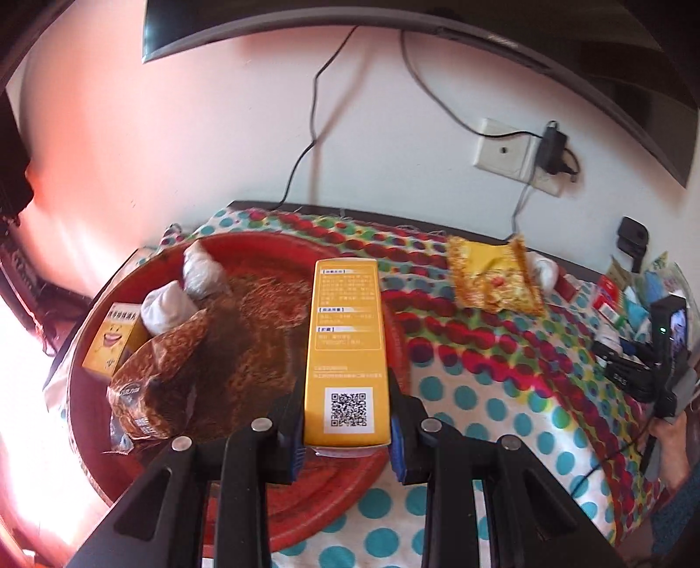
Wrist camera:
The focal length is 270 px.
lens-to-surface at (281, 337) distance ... 10.0 inches
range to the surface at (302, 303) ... 11.2 inches
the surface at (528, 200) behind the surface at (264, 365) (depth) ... 5.5 inches
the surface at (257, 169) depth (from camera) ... 16.5 inches
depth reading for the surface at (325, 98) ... 12.6 inches
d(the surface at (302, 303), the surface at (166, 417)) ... 7.3 inches
